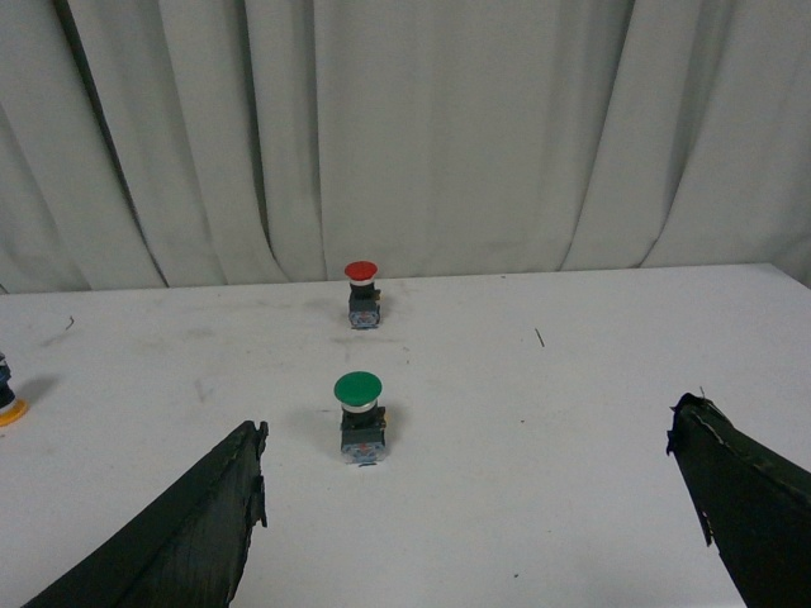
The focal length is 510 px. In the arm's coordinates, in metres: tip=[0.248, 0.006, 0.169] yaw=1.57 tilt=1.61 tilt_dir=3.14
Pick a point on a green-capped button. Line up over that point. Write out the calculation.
Green-capped button: at (359, 389)
Where the gripper would land: below the image
Error right in the image ~ -0.051 m
Error up in the image ~ 0.248 m
Image right, in the arm's axes = (cos(yaw), sin(yaw)) = (cos(1.57), sin(1.57)) = (0.001, 1.000)
Image up, in the arm's axes = (-sin(yaw), cos(yaw)) = (-1.000, 0.001)
Move = error right * image right + error up * image up = -0.051 * (0.001, 1.000) + 0.248 * (-1.000, 0.001) = (-0.248, -0.051) m
Target = tip + move = (0.248, 0.006) + (-0.248, -0.051) = (0.000, -0.045) m
Length of the move = sqrt((-0.248)**2 + (-0.051)**2) = 0.253 m
Lined up already (within 0.02 m)? 0.253 >= 0.02, so no
